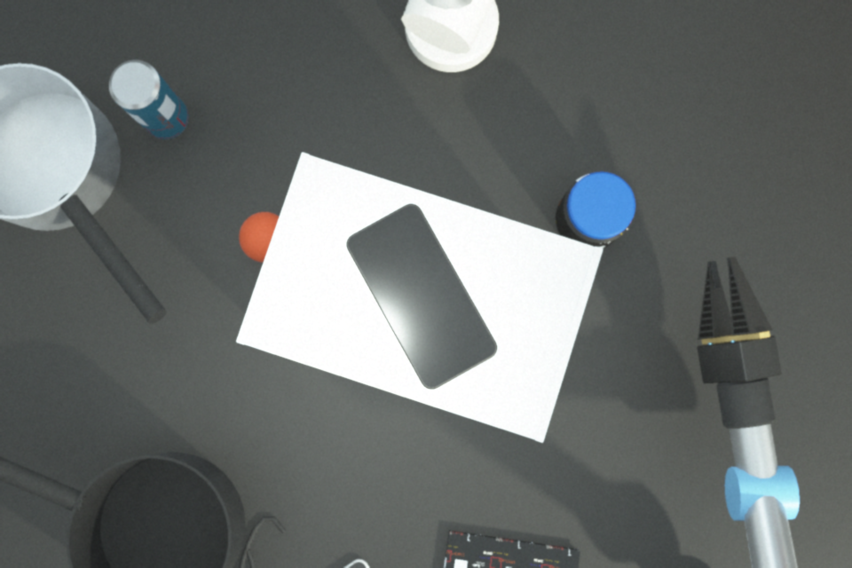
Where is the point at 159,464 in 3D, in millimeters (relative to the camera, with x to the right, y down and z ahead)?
(-300, 203, 1127)

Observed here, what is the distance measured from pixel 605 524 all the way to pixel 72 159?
0.74 m

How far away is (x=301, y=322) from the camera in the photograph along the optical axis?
0.84 metres

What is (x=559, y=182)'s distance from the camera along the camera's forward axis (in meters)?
1.16

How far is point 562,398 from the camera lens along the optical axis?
113.7 centimetres

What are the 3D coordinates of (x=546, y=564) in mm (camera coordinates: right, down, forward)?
(133, 311, 1107)

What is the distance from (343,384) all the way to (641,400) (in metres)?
0.34

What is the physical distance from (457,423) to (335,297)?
34.4 cm

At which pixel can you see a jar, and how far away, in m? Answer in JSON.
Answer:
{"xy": [595, 209], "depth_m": 1.062}

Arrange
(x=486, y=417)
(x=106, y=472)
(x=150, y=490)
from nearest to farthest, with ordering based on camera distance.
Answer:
(x=486, y=417) < (x=106, y=472) < (x=150, y=490)

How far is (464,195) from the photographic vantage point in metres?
1.16

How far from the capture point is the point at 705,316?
3.490 ft

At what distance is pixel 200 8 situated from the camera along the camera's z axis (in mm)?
1186

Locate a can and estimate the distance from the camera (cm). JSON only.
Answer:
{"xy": [148, 99], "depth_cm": 103.9}

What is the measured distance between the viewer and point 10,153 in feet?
3.82

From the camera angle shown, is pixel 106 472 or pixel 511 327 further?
pixel 106 472

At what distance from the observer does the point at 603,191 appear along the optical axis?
3.491 ft

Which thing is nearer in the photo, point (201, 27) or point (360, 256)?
point (360, 256)

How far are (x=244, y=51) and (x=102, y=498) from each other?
0.54m
